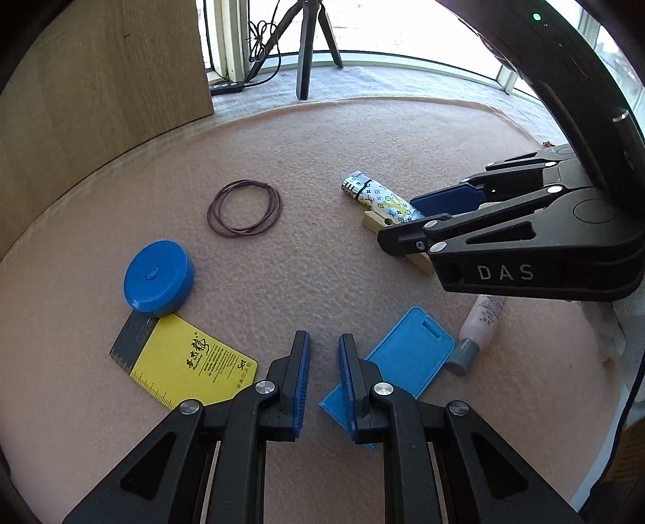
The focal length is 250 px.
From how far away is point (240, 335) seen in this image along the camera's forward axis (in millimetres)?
127

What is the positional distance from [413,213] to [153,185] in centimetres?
22.2

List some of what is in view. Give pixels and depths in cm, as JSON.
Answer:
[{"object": "blue card holder", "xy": [407, 355], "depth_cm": 12.0}]

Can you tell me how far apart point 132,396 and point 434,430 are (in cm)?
15.7

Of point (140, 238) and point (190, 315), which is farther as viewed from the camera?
point (140, 238)

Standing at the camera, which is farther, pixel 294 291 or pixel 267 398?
pixel 294 291

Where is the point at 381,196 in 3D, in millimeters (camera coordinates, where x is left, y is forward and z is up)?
(-40, 163, 54)

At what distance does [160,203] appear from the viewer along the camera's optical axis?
167mm

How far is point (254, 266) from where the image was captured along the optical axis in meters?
0.146

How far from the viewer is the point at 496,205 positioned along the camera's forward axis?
0.267 feet

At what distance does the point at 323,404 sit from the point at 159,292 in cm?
10.9

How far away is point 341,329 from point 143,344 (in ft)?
0.394

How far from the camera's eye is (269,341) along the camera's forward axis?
4.98 inches

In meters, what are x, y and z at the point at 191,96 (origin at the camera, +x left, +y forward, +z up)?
(0.157, 0.207, 0.212)

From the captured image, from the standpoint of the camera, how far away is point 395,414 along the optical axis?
65 mm

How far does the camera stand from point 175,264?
12.9 cm

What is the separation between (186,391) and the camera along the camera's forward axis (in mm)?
108
